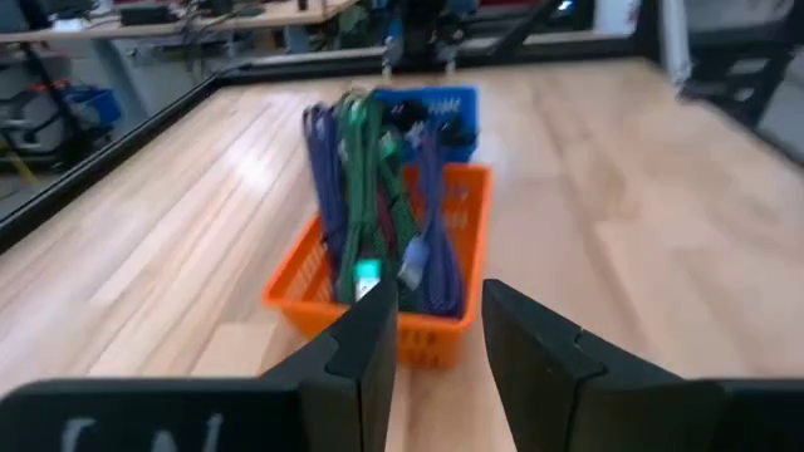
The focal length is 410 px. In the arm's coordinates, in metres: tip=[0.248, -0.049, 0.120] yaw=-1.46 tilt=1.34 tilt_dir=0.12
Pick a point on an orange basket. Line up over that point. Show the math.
Orange basket: pixel (442, 333)
Spot straight below the gripper: below the picture
Gap right in the picture ≈ 0.004 m
Gap up in the picture ≈ 0.056 m
Picture right, in the arm's axes = (cos(yaw), sin(yaw)) = (cos(-1.46), sin(-1.46)) = (0.111, -0.994)
Picture up, in the arm's axes = (-sin(yaw), cos(yaw)) = (0.994, 0.111)
Move = gap right · picture right + gap up · picture up = 0.004 · (0.111, -0.994) + 0.056 · (0.994, 0.111) = (0.056, 0.002) m
Target = tip + move = (0.248, -0.049) + (0.056, 0.002) = (0.304, -0.047) m
Length of the move = √(0.056² + 0.002²) = 0.056 m
Already lined up (within 0.02 m)? 0.056 ≥ 0.02, so no
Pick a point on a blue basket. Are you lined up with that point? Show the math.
Blue basket: pixel (450, 101)
Spot straight below the gripper: below the picture
Gap right in the picture ≈ 0.037 m
Gap up in the picture ≈ 0.372 m
Picture right, in the arm's axes = (cos(yaw), sin(yaw)) = (cos(-1.46), sin(-1.46)) = (0.111, -0.994)
Picture up, in the arm's axes = (-sin(yaw), cos(yaw)) = (0.994, 0.111)
Move = gap right · picture right + gap up · picture up = 0.037 · (0.111, -0.994) + 0.372 · (0.994, 0.111) = (0.374, 0.005) m
Target = tip + move = (0.248, -0.049) + (0.374, 0.005) = (0.622, -0.044) m
Length of the move = √(0.374² + 0.005²) = 0.374 m
Lined up (within 0.02 m)? 0.374 ≥ 0.02, so no
